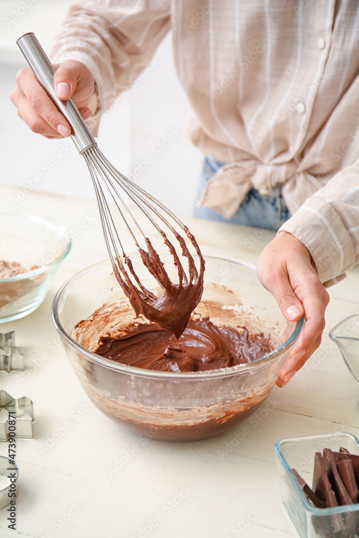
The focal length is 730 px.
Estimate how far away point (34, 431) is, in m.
0.63
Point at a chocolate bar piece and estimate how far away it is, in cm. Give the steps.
Pixel: (336, 478)
Endpoints: (324, 448), (346, 504)
Size in the image = √((346 - 324)² + (504 - 448)²) = 60 px
True size ≈ 4.4 cm
Distance = focal length · true size / size in the image = 730 · 4.4 / 60 = 53.5 cm
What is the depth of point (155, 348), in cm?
71.6
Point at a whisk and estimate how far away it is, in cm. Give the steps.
Pixel: (148, 204)
Endpoints: (25, 34), (187, 323)
Size in the image = √((187 - 25)² + (323 - 34)²) = 331 px
True size ≈ 30.0 cm
Distance = focal length · true size / size in the image = 730 · 30.0 / 331 = 66.2 cm
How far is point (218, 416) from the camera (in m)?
0.60
